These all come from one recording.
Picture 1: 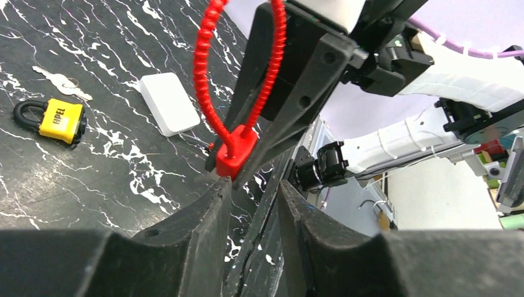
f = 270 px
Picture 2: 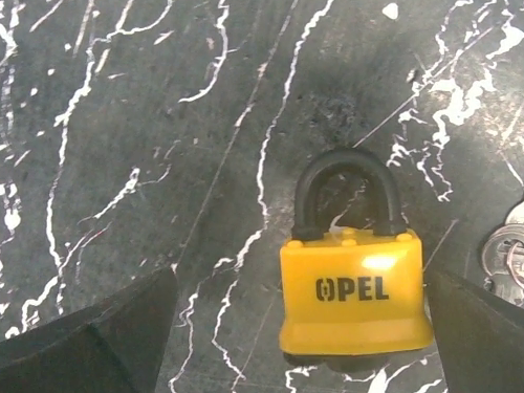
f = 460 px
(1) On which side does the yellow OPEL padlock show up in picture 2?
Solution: right
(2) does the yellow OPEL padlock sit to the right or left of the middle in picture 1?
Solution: left
